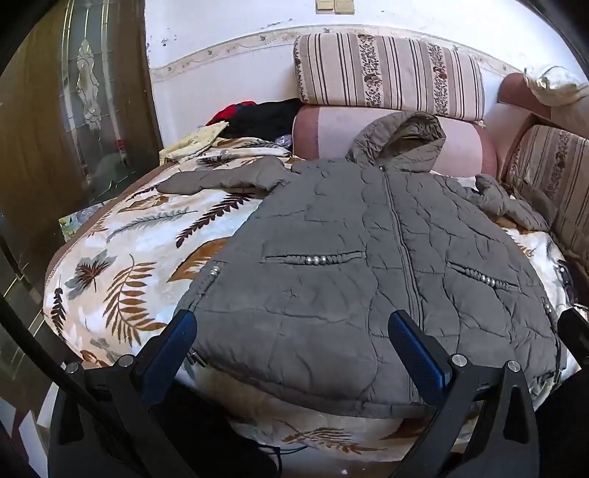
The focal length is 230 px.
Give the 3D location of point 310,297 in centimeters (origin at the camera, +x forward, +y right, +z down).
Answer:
(24.1, 1.9, 5.6)

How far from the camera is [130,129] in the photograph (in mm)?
877

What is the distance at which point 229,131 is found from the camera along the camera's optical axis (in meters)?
0.87

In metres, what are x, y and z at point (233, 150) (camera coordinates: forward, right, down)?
(0.762, -0.219, -0.351)

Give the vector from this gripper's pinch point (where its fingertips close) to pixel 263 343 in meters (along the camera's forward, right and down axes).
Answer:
(0.068, -0.028, 0.057)

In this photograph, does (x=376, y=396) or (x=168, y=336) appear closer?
(x=168, y=336)

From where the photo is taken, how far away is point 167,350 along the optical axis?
0.247 ft

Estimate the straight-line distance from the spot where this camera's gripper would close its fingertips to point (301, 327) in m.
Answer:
0.09

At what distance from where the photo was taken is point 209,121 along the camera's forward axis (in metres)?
0.96

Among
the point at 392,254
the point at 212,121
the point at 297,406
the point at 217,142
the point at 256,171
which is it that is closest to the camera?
the point at 297,406

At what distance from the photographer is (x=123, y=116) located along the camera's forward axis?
79.7 cm

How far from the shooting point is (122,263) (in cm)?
33.9

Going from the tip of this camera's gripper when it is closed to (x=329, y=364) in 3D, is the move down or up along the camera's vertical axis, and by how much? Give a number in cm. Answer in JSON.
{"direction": "down", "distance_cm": 7.0}

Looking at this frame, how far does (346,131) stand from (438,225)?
1.626 feet

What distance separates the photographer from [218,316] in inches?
8.78

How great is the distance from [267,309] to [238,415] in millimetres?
132

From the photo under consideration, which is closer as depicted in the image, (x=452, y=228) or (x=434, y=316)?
(x=434, y=316)

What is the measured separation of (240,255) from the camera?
1.008ft

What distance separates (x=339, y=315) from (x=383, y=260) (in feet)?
0.36

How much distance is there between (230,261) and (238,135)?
743 millimetres

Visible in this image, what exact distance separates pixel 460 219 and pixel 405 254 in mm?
202

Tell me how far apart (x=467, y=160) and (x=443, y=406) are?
34.36 inches

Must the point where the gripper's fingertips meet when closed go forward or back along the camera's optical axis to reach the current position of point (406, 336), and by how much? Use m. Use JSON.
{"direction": "back", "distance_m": 0.046}

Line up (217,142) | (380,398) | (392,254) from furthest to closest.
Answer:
1. (217,142)
2. (392,254)
3. (380,398)

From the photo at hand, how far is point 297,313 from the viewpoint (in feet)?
0.74

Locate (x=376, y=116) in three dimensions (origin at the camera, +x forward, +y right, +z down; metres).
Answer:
(0.658, 0.288, -0.453)

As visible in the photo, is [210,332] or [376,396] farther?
[210,332]
